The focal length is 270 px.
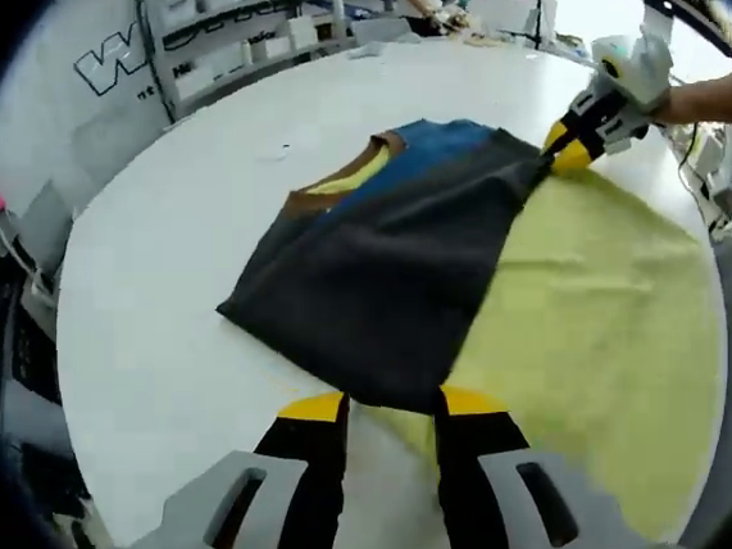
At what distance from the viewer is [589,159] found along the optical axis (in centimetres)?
18.0

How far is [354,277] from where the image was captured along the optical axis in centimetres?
17.2

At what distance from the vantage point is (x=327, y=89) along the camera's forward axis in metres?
0.47

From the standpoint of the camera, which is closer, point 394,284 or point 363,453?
point 363,453

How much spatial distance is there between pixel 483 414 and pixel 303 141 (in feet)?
1.13

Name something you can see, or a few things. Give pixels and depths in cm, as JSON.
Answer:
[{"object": "pale yellow template sheet", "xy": [599, 307], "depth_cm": 13.6}, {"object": "round white table", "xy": [163, 307], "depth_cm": 19.4}, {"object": "folded garment", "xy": [394, 262], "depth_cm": 17.5}]

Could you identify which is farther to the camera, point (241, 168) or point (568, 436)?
point (241, 168)

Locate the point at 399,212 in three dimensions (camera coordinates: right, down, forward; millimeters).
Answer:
(25, -47, 202)

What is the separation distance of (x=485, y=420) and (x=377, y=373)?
0.07m

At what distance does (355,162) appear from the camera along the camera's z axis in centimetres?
26.0

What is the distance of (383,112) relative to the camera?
0.34 metres

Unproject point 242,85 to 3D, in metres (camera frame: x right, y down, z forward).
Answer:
(-1.130, -1.651, 1.804)

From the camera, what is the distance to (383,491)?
0.11 m

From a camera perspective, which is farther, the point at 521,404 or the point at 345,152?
the point at 345,152

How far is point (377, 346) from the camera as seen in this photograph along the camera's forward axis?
5.69 inches

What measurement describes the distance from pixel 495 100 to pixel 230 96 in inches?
28.95

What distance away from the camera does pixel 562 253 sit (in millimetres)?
166

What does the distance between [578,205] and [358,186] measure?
0.21 meters
